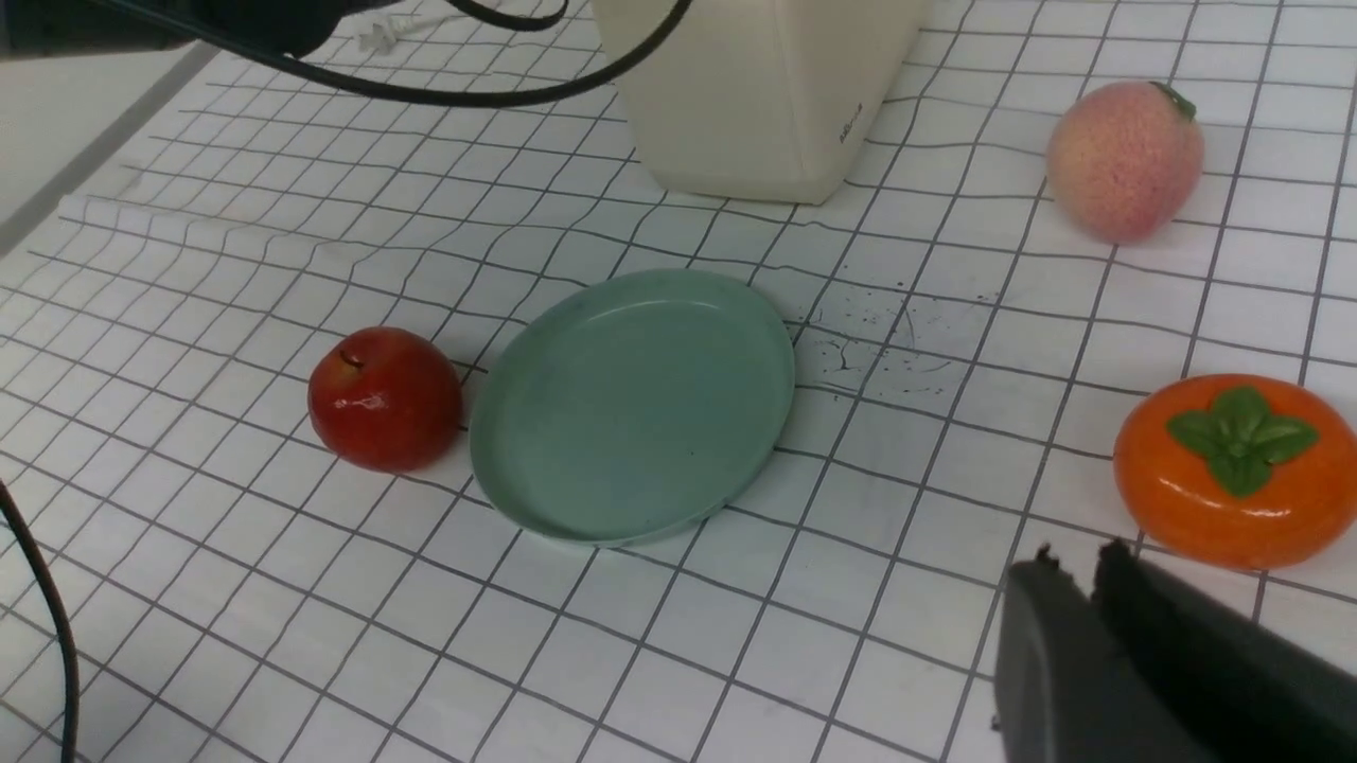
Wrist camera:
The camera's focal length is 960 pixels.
Which horizontal direction in the image must a gripper holding the persimmon go to deliver it to the red apple, left or right?
=> left
A curtain drawn across the picture starting from the right side would cover which first, the persimmon or the red apple?
=> the persimmon
